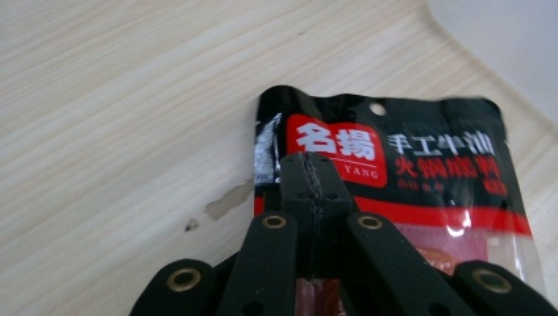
Question: What's the range from the camera to the red-and-black sauce packet located at [423, 173]?
Answer: ~106 millimetres

Question: What's the range from the camera to the spot at pixel [315, 204]?
Answer: ~76 millimetres

Question: What's the range from the camera to the worktop located at [120, 119]?
Answer: ~147 millimetres

Question: What's the range from the camera to the spot at pixel [357, 158]?
Answer: ~108 millimetres

Question: What's the range from the camera to the spot at pixel [200, 181]?
Answer: ~134 millimetres

